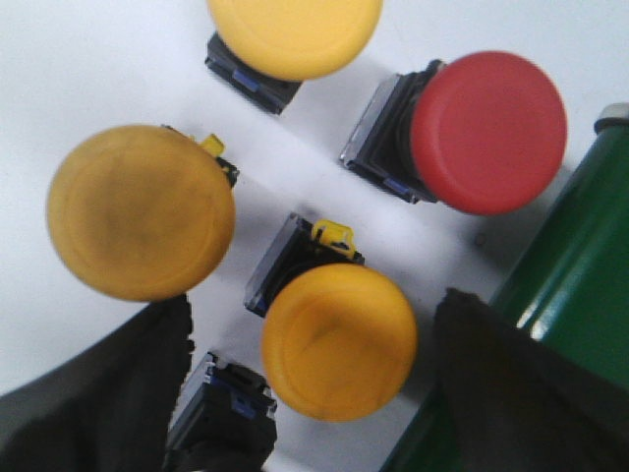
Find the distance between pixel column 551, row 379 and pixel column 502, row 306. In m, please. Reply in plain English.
I'd say 0.058 meters.
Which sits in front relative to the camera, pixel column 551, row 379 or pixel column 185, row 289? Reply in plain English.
The closer one is pixel column 551, row 379.
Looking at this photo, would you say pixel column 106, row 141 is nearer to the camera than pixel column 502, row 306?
Yes
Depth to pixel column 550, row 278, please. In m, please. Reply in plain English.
That's 0.130 meters.
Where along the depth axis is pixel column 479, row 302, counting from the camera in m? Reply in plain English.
0.111 meters or so.
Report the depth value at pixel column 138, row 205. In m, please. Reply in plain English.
Roughly 0.102 meters.
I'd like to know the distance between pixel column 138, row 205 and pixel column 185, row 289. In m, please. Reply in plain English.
Roughly 0.021 meters.
